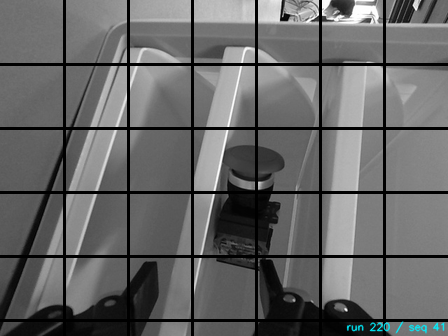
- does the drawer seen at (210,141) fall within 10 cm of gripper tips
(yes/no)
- yes
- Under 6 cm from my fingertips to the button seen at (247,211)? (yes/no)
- yes
